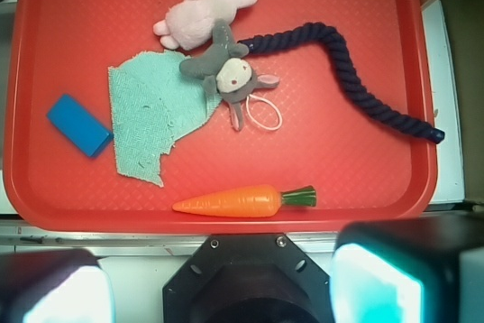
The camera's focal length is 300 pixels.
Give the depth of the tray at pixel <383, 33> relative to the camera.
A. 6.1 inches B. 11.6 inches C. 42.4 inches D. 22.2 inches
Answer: B. 11.6 inches
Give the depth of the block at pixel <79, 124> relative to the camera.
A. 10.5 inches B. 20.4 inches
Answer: A. 10.5 inches
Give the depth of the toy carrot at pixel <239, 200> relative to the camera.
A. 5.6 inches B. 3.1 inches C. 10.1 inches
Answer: C. 10.1 inches
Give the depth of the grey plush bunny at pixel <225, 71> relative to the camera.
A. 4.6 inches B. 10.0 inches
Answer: B. 10.0 inches
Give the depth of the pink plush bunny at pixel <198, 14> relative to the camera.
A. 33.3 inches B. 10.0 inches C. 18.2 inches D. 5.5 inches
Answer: B. 10.0 inches
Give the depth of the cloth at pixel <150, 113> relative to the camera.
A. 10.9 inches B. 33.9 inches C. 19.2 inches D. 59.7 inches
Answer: A. 10.9 inches
